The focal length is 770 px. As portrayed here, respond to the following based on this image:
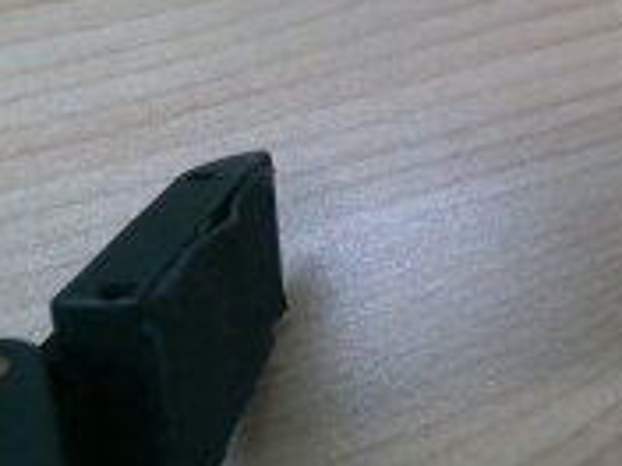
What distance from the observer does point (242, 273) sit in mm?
83

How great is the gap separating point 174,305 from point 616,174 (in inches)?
2.77

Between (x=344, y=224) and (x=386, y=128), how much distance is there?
0.017 metres

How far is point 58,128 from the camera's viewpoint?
0.129 m

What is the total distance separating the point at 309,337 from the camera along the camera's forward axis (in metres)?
0.107

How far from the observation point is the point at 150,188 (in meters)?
0.121

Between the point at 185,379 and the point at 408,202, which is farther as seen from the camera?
the point at 408,202

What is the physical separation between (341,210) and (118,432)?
52 mm

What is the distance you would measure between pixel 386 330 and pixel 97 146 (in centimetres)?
5.4

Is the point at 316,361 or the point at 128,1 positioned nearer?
the point at 316,361

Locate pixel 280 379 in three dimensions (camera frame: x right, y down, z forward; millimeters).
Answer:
(-3, 19, 106)

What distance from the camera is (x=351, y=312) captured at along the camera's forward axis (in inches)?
4.25

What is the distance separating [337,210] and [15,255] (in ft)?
0.151

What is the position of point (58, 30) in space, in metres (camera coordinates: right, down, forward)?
(-0.042, -0.035, 0.137)

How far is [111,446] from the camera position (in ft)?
0.233

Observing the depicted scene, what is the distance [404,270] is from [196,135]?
40 millimetres

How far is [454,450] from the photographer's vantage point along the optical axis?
0.098 metres

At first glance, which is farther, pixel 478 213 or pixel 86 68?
pixel 86 68

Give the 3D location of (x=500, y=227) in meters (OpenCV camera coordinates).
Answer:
(0.027, -0.001, 0.109)

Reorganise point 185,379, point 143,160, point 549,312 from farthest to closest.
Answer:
point 143,160, point 549,312, point 185,379

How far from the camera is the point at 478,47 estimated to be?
12.2 cm

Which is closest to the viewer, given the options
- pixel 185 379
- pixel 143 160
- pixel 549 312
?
pixel 185 379

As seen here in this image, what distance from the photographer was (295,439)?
0.102 m
